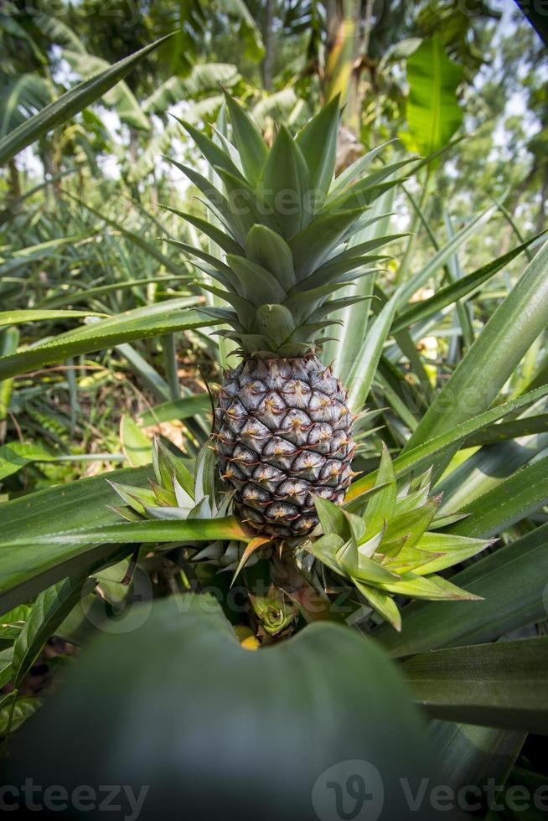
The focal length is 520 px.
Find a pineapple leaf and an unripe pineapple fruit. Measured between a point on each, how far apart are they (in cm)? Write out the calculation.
Pineapple leaf: pixel (287, 184), depth ≈ 34.8 cm
Unripe pineapple fruit: pixel (281, 309), depth ≈ 36.6 cm
Gap in the image plane ≈ 8.0 cm
Depth gap = 36.6 − 34.8 = 1.8 cm
Straight-line distance = √(gap in the image plane² + depth gap²) = √(8.0² + 1.8²) = 8.2 cm
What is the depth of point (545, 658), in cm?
26.2
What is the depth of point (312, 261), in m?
0.392
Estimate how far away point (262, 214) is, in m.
0.364
